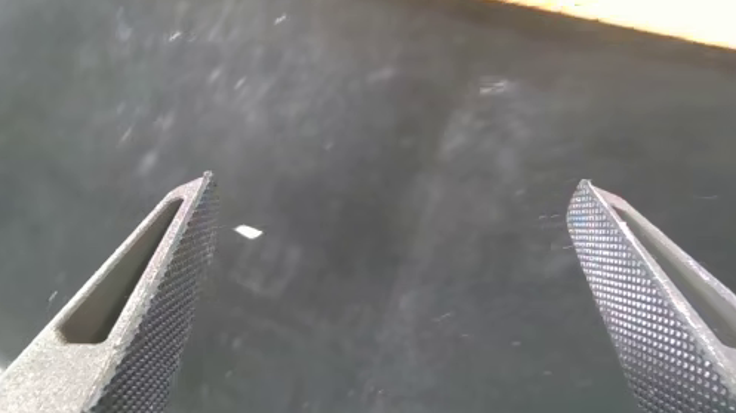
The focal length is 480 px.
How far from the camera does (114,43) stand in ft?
1.668

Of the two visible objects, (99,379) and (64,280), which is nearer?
(99,379)

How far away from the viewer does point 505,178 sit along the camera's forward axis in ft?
1.242

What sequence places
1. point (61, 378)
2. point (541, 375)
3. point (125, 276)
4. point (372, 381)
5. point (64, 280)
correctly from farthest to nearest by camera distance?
point (64, 280)
point (372, 381)
point (541, 375)
point (125, 276)
point (61, 378)

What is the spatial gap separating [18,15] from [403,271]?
0.544 metres

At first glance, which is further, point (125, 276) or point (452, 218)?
point (452, 218)

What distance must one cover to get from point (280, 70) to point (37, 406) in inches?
16.34

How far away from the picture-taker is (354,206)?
0.398m

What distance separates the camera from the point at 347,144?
1.369ft

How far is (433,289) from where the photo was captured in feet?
1.195

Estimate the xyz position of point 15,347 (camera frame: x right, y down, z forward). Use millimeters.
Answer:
(-322, 129, 426)

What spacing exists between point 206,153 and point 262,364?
0.199 metres

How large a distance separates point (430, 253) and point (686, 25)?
264mm

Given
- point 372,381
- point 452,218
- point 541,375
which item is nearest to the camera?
point 541,375

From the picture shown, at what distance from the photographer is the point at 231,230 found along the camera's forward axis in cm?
41.5

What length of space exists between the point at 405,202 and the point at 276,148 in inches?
5.06

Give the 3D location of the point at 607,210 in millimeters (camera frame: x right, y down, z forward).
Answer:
(59, 1, 120)

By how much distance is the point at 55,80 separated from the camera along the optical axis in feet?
1.673

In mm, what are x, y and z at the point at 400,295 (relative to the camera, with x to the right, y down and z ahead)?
(25, 68, 368)

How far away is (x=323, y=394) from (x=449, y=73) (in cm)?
28.2

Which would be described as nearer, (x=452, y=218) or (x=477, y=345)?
(x=477, y=345)

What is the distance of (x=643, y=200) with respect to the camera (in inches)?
13.85

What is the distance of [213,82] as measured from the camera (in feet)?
1.530
